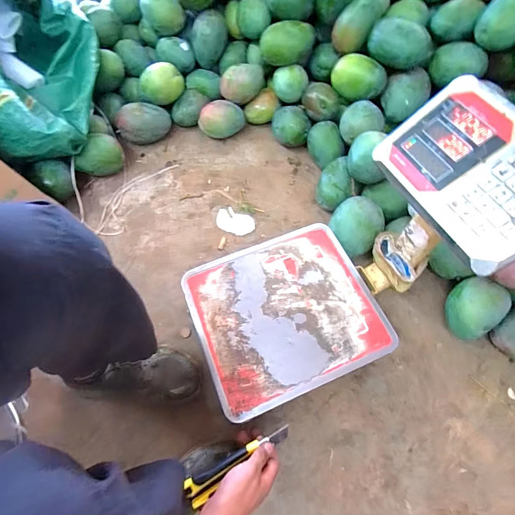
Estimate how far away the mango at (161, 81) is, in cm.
88.8
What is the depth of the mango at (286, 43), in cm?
84.1
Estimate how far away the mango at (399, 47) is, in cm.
72.5
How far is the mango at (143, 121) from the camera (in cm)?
90.7
